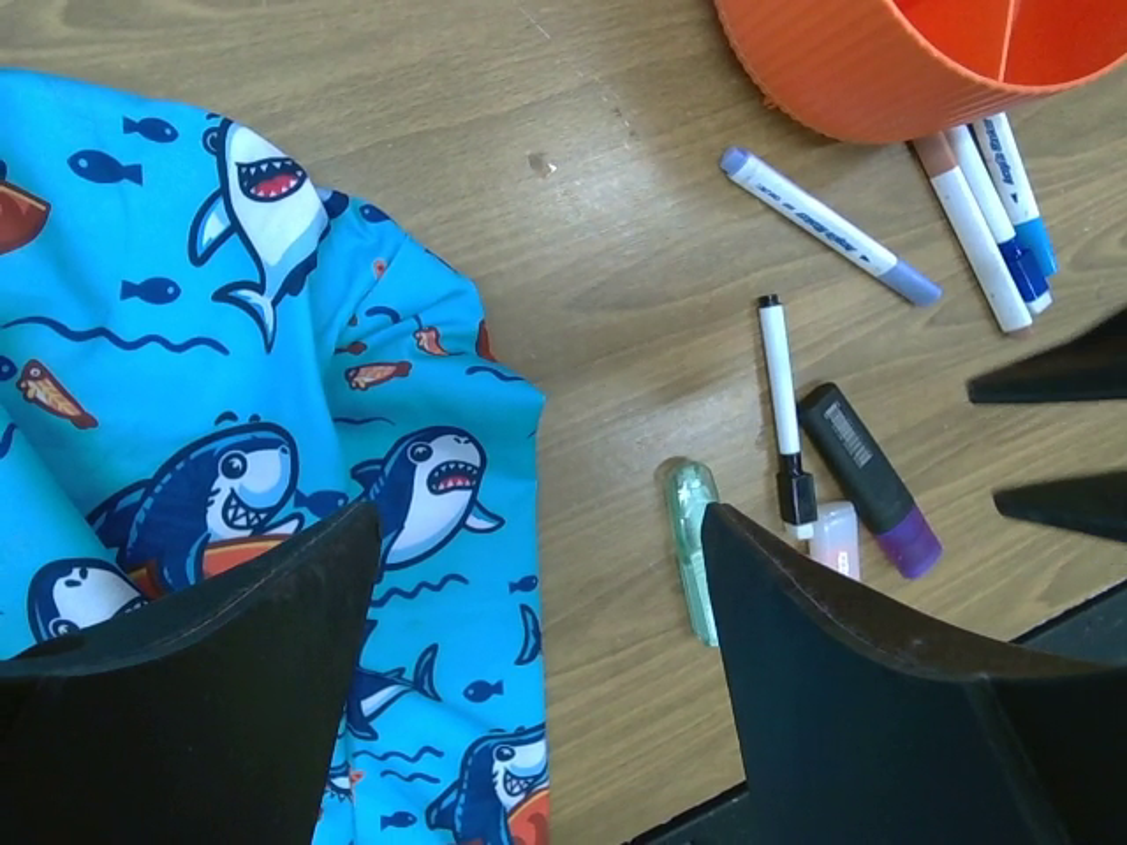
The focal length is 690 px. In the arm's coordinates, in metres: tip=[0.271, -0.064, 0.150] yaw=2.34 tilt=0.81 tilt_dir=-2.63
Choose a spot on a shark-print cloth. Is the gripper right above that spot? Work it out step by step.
Shark-print cloth: pixel (236, 352)
Where the gripper would land: (471, 452)
Offset right in the picture ≈ -0.076 m
Offset up in the picture ≈ 0.036 m
Picture right, in the arm's axes = (cos(yaw), sin(yaw)) = (cos(2.34), sin(2.34)) = (-0.696, 0.718)
Picture up, in the arm's axes = (-sin(yaw), cos(yaw)) = (-0.718, -0.696)
Move = offset right · picture right + offset up · picture up = -0.076 · (-0.696, 0.718) + 0.036 · (-0.718, -0.696) = (0.027, -0.080) m
Goal = tip + move = (0.271, -0.064) + (0.027, -0.080) = (0.298, -0.144) m
Length of the move = √(0.027² + (-0.080)²) = 0.084 m
Lined up (within 0.02 m)? 0.084 ≥ 0.02, so no
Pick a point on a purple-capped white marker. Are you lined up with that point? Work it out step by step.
Purple-capped white marker: pixel (749, 171)
Where the gripper would land: (471, 452)
Offset right in the picture ≈ 0.116 m
Offset up in the picture ≈ 0.111 m
Picture right, in the arm's axes = (cos(yaw), sin(yaw)) = (cos(2.34), sin(2.34)) = (-0.696, 0.718)
Picture up, in the arm's axes = (-sin(yaw), cos(yaw)) = (-0.718, -0.696)
Move = offset right · picture right + offset up · picture up = 0.116 · (-0.696, 0.718) + 0.111 · (-0.718, -0.696) = (-0.160, 0.006) m
Goal = tip + move = (0.271, -0.064) + (-0.160, 0.006) = (0.111, -0.058) m
Length of the move = √((-0.160)² + 0.006²) = 0.160 m
Lined up (within 0.02 m)? 0.160 ≥ 0.02, so no
